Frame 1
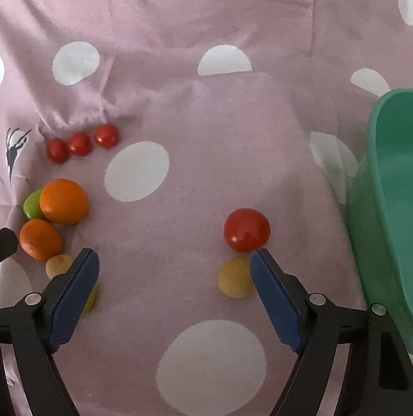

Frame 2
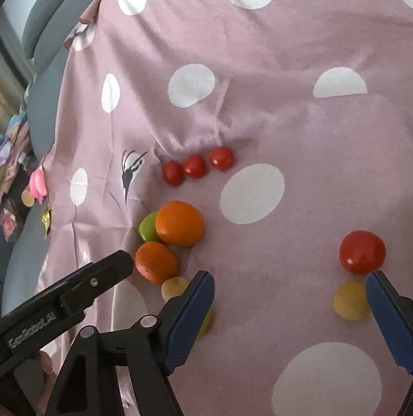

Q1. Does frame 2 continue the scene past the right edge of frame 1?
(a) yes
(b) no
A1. b

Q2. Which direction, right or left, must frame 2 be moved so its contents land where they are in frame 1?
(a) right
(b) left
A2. b

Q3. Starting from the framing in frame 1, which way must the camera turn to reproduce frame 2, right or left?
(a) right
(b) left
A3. b

